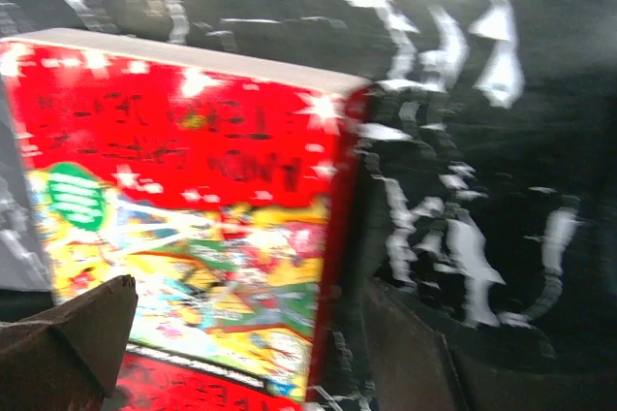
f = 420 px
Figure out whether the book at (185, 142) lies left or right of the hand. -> Left.
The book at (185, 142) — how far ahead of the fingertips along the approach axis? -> Approx. 1 in.
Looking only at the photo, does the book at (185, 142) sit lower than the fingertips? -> No.
